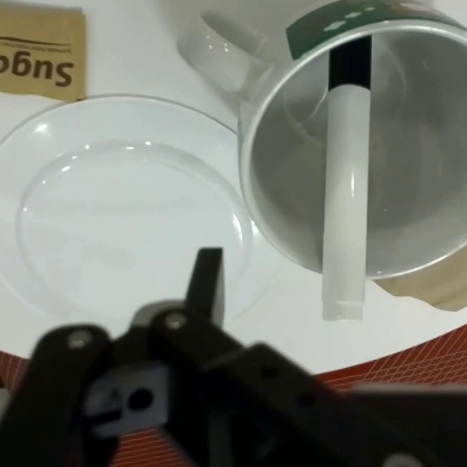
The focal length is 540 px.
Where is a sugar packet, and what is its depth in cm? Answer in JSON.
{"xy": [19, 49], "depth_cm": 25.8}
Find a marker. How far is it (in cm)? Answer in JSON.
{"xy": [346, 183], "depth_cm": 21.7}
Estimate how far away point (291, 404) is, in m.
0.084
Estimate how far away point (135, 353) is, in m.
0.113
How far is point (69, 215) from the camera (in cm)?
31.1
